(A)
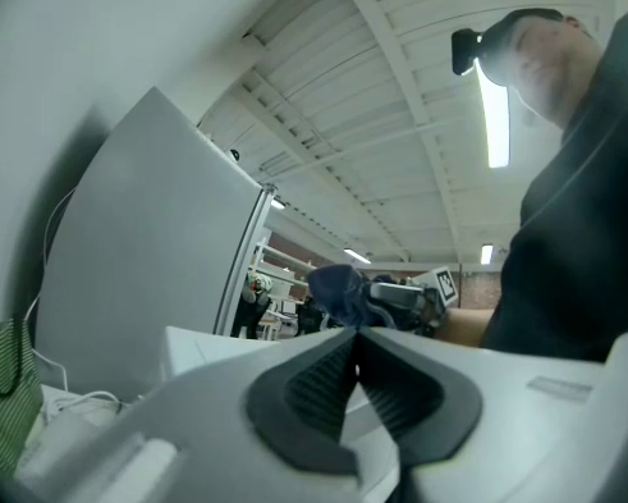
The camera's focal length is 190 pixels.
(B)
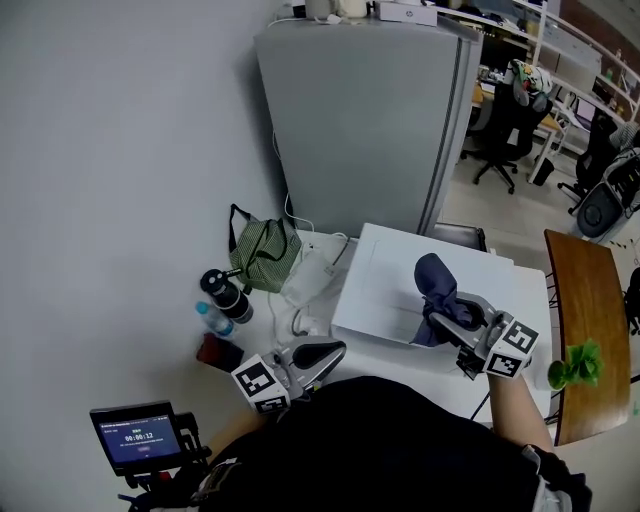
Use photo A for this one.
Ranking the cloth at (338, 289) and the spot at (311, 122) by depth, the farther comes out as the spot at (311, 122).
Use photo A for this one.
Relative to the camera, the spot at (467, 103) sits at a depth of 107cm.
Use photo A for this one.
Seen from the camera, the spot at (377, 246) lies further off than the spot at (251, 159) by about 121cm.
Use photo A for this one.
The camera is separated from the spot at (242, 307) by 200cm.
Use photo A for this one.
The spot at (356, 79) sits 130cm from the camera.
